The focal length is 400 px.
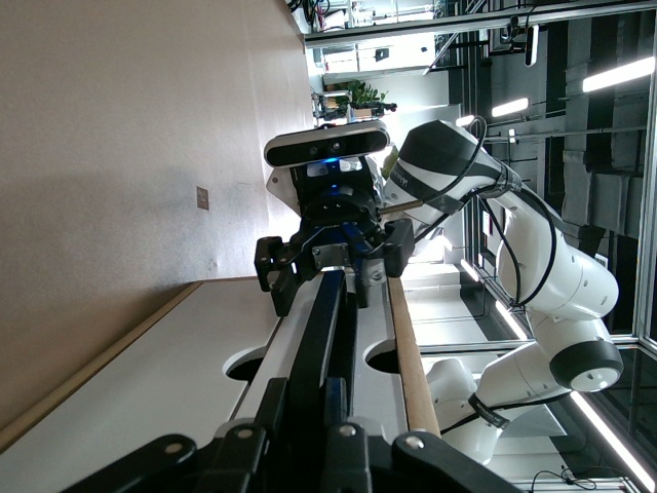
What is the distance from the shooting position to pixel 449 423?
828 mm

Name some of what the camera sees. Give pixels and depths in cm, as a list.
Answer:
- wide black bar handle (320,330): 18.7 cm

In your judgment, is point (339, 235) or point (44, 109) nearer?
point (44, 109)

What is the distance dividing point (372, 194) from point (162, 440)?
0.852 ft

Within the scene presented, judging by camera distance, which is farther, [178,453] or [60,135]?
[60,135]

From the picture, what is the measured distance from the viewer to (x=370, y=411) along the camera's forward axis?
0.597 feet

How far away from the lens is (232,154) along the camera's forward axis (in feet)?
1.810

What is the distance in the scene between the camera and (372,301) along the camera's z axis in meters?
0.303

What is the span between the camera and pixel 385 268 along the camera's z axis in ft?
1.004

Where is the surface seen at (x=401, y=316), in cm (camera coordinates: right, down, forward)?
(4.8, 4.5, 27.3)

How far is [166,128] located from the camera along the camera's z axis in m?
0.375

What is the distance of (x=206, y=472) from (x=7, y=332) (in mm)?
173

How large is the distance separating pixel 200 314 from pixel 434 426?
0.213 metres

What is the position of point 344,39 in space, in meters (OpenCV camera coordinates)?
(0.043, -0.715, 1.338)

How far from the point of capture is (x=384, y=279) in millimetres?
310

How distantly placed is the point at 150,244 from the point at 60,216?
0.097 meters

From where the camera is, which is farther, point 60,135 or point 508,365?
point 508,365

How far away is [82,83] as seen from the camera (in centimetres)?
26.6
